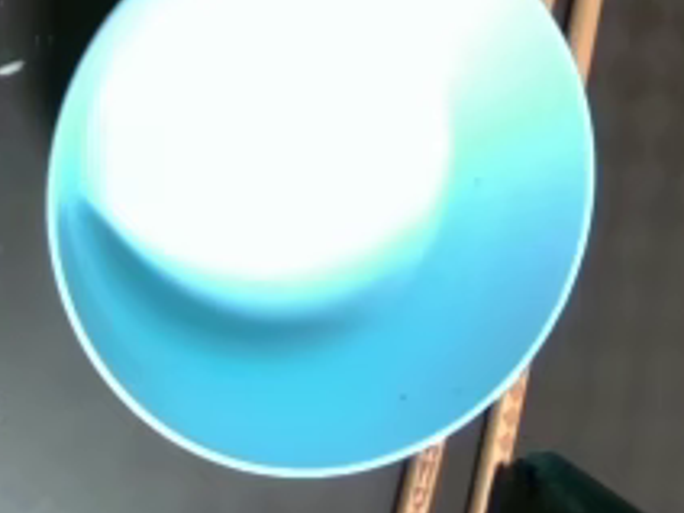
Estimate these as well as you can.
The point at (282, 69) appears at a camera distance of 25.2 centimeters.
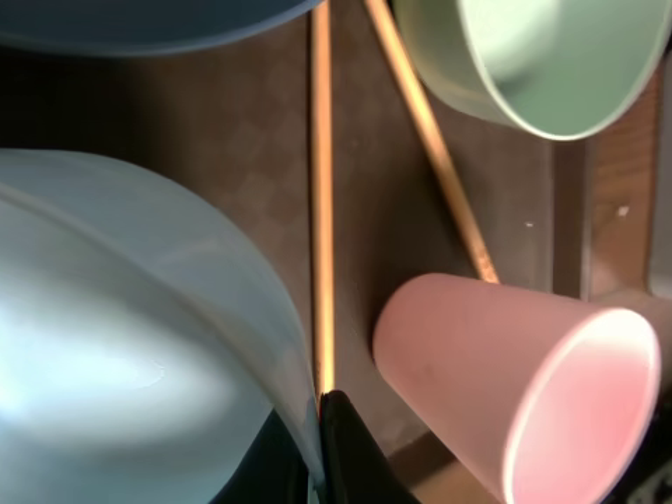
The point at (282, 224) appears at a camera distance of 17.3 centimeters.
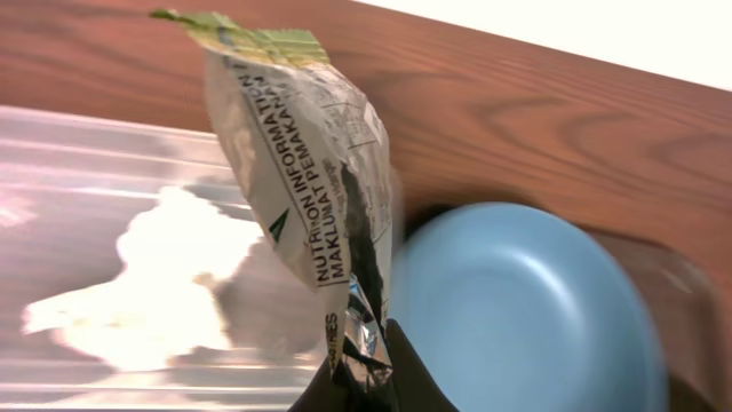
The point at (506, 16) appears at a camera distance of 35.7 centimeters.
